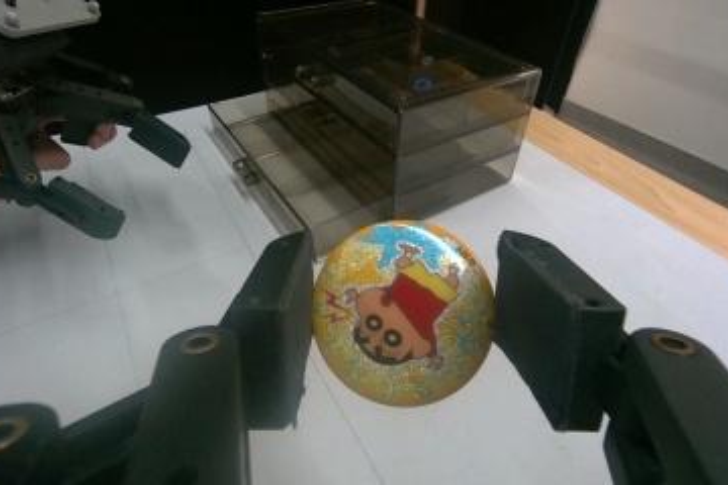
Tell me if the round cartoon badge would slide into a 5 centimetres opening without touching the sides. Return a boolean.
true

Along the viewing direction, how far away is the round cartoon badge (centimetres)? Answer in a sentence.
Looking through the camera, the round cartoon badge is about 8.5 centimetres away.

